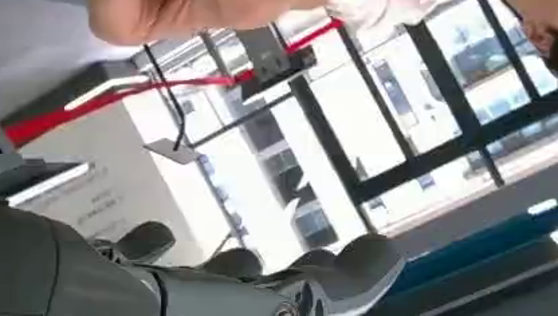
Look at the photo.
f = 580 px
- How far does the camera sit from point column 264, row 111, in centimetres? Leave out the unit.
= 485.2
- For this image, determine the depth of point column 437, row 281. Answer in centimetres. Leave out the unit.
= 400.8
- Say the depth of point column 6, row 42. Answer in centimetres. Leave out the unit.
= 333.0
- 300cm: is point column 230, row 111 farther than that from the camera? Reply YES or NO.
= YES.
